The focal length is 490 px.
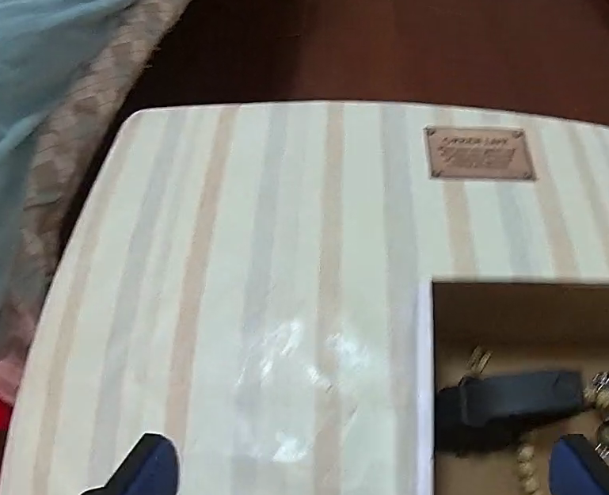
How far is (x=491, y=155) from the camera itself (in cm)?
32.1

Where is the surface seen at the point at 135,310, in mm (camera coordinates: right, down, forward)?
(-105, 37, 286)

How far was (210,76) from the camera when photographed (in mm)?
1146

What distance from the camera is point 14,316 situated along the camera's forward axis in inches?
13.27

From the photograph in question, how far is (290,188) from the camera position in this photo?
32.2 centimetres

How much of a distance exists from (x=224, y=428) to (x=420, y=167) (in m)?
0.208

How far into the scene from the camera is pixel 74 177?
43.5 cm

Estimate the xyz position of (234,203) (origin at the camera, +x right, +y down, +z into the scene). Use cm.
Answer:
(-4.7, -3.0, 32.1)

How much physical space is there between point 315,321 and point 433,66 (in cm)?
99.2

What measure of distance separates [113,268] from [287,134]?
15.5 centimetres

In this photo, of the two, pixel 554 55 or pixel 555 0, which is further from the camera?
pixel 555 0

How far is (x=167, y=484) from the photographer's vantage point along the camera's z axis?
0.098 m

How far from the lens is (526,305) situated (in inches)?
7.99

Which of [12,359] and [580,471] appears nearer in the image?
[580,471]

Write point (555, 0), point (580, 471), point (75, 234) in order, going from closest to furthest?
1. point (580, 471)
2. point (75, 234)
3. point (555, 0)

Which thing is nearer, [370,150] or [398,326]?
[398,326]

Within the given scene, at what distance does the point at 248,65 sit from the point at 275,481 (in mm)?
1100

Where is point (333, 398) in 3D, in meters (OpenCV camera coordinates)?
(0.014, 0.078, 0.243)

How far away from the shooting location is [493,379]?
0.188 meters

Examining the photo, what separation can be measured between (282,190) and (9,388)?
1.013 ft

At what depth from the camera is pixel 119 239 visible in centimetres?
31.8

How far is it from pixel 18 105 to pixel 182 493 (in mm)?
305

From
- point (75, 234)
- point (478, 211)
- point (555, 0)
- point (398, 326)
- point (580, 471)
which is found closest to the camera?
point (580, 471)
